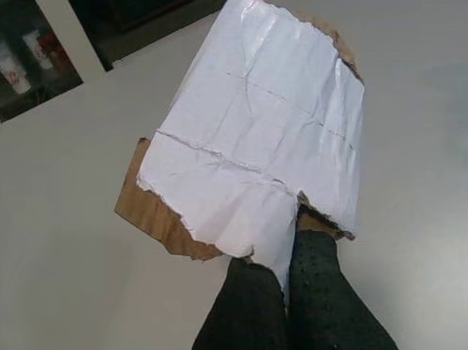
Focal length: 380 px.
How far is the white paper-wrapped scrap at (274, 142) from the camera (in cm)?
10.9
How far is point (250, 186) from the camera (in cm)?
9.2
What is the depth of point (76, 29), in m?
0.861
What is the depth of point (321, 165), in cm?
10.4
